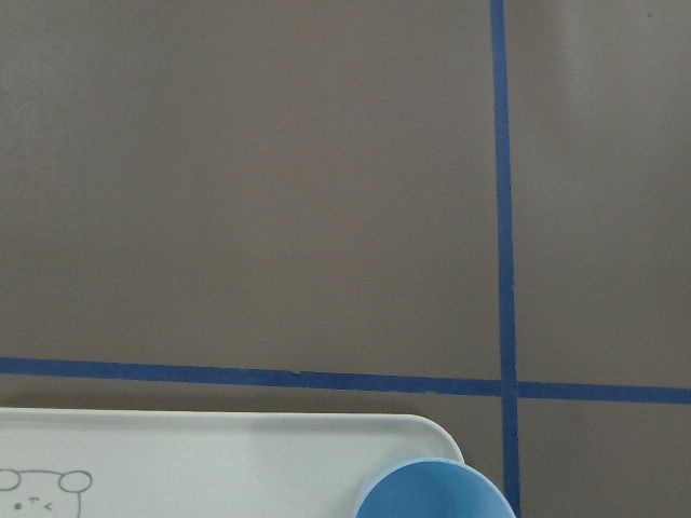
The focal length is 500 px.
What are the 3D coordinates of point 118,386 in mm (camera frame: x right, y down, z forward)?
(-140, 77, 308)

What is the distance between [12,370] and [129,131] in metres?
0.172

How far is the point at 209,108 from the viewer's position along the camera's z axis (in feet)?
1.162

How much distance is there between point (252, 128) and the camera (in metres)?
0.351

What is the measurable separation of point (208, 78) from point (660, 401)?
1.221 feet

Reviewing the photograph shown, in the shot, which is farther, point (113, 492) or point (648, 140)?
point (648, 140)

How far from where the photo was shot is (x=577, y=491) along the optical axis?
0.991 ft

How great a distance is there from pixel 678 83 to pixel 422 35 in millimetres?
193

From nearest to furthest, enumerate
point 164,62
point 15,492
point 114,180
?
point 15,492
point 114,180
point 164,62

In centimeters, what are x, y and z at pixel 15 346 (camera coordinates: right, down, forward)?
(-20.6, 5.3, 31.2)

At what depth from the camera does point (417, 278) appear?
1.082ft

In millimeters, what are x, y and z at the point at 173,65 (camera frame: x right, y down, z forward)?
(-124, -142, 362)

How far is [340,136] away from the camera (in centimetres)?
35.2

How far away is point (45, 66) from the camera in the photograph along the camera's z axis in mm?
358

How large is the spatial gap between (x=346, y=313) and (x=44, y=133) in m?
0.243

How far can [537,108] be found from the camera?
0.361 meters

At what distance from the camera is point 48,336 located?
0.314 m

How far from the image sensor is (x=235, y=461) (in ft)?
0.978

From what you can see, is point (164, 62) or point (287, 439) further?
point (164, 62)

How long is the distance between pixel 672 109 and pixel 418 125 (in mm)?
187

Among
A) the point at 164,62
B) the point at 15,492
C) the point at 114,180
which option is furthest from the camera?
the point at 164,62

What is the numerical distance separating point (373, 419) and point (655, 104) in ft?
0.996

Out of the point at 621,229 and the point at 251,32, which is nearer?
the point at 621,229
